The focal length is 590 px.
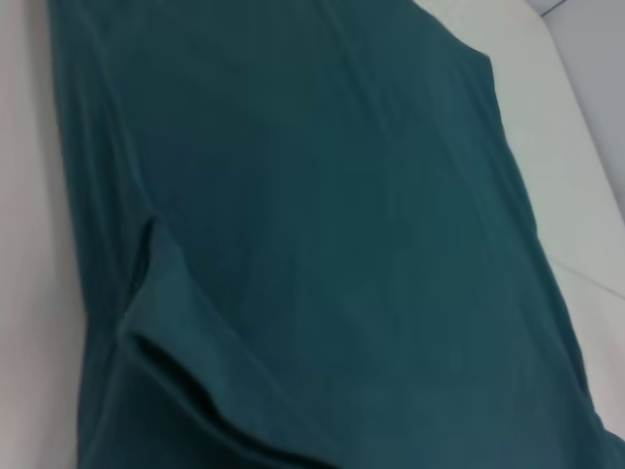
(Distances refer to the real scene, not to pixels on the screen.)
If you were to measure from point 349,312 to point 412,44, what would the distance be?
13.95 inches

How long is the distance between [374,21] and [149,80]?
0.31 metres

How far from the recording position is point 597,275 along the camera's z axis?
721mm

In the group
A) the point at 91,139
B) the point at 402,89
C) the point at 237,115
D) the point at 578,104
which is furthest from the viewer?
the point at 578,104

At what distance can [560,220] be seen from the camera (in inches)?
27.91

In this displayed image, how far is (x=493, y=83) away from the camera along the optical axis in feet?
2.34

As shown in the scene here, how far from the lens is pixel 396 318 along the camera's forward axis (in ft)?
1.29

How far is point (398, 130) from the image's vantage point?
0.51 meters

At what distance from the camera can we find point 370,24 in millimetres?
555

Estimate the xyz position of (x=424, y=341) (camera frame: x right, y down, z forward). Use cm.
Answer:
(8.0, 7.0, 40.3)

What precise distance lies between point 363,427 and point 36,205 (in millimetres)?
201

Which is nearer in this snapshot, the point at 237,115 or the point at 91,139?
the point at 91,139

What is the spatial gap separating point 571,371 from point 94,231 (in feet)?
1.46

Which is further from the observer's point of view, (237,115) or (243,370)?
(237,115)

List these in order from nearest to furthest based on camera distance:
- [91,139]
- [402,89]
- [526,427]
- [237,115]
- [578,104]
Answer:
[91,139]
[237,115]
[526,427]
[402,89]
[578,104]

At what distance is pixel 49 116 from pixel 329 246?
0.18 metres

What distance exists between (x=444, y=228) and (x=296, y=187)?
0.562 ft

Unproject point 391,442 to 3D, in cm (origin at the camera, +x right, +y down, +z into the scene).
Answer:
(4.8, 11.5, 33.7)

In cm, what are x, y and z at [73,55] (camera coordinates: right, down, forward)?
(-11.4, -9.0, 29.6)

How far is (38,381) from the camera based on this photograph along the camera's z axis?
0.22 meters

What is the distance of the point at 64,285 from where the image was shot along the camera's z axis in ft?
0.79

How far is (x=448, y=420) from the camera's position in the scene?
1.262ft

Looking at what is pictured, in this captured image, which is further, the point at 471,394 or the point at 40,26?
the point at 471,394
